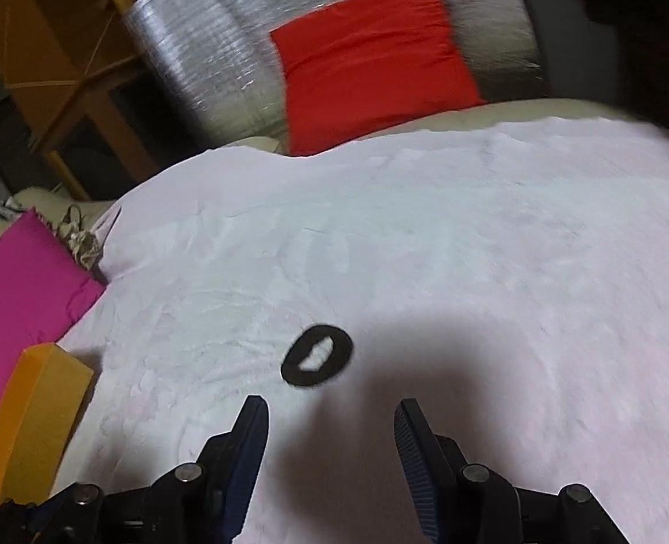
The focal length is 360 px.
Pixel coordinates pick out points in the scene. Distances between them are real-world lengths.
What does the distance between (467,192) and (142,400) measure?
34.4cm

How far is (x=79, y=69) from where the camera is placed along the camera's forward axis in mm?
700

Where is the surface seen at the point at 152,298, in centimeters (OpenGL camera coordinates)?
(-24.4, -3.1, -43.5)

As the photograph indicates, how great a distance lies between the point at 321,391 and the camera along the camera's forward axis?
203mm

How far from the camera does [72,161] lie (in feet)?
3.059

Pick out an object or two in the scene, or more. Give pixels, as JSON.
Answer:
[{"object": "magenta fabric cushion", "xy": [15, 298]}, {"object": "black fuzzy ring-shaped hair tie", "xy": [317, 357]}]

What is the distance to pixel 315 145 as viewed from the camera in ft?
2.248

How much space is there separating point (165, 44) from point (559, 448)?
3.908 feet

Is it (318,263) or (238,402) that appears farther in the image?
(318,263)

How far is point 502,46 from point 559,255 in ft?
2.388

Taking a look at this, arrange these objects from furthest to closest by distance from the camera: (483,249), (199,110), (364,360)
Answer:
(199,110) → (483,249) → (364,360)

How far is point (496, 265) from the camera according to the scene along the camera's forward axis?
0.223 metres

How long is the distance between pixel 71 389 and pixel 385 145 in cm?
49.4

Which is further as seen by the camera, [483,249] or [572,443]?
[483,249]

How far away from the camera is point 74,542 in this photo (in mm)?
42

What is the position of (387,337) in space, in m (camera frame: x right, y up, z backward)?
(0.033, -0.040, -0.215)

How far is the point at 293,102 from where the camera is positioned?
0.721m

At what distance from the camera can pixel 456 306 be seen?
0.212 metres
